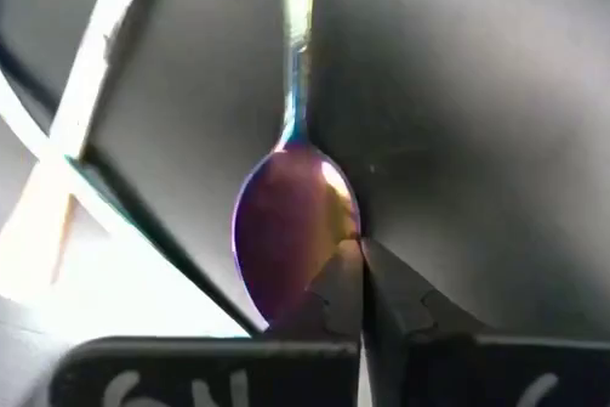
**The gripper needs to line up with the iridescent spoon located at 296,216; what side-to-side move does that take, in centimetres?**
1.6 cm to the left

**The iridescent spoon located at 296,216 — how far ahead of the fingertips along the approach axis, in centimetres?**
0.5 cm

